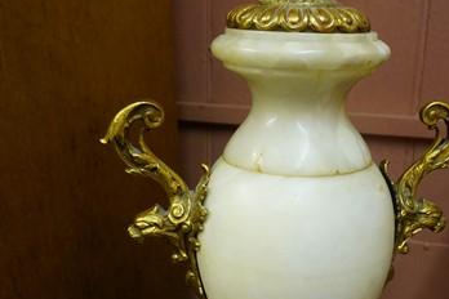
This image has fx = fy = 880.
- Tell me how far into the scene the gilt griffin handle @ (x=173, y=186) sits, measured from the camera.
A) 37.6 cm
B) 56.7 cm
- B
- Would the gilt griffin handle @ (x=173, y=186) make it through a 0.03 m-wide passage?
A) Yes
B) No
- B
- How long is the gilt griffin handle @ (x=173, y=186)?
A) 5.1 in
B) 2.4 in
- A
